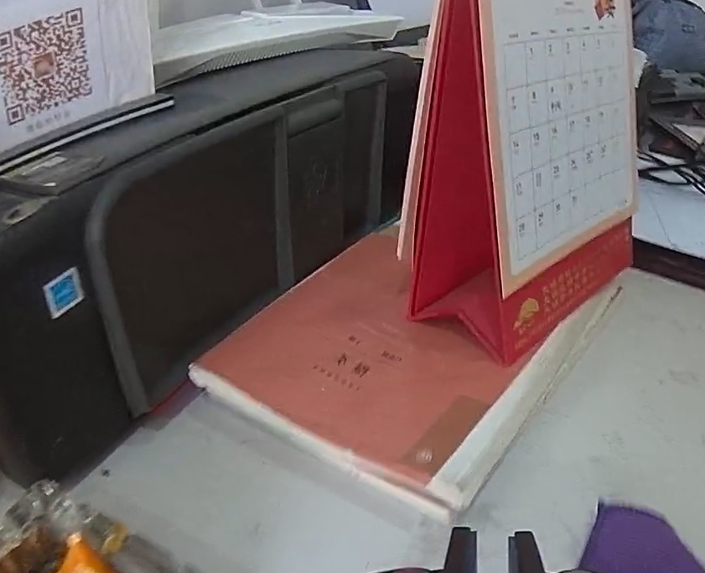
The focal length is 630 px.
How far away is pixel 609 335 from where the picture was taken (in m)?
0.407

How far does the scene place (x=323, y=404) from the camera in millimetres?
322

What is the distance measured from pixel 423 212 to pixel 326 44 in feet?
0.839

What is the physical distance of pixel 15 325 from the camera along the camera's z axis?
26.8 cm

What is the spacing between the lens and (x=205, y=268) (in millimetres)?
356

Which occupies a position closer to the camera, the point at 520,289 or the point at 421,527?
the point at 421,527

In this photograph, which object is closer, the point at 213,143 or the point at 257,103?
the point at 213,143

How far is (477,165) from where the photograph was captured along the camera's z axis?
1.106 feet

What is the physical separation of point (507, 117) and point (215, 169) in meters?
0.156

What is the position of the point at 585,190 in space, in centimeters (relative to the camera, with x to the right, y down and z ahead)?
(13.6, -6.1, 35.5)

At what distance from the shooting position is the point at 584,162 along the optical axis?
347 mm

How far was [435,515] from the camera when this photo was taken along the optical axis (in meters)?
0.287

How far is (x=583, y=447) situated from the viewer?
0.319 meters

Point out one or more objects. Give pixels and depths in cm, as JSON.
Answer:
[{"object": "purple towel", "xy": [645, 554], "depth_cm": 25.4}, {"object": "black printer", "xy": [101, 217], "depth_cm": 28.2}, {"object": "red notebook", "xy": [393, 377], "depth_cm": 33.8}, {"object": "red desk calendar", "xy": [536, 133], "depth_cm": 31.0}]

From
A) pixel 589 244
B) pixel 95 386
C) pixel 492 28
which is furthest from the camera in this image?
pixel 589 244

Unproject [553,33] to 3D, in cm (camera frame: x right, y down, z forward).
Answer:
(9.8, -13.8, 30.1)

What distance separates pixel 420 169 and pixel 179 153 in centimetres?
12.6

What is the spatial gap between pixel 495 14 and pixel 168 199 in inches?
7.18
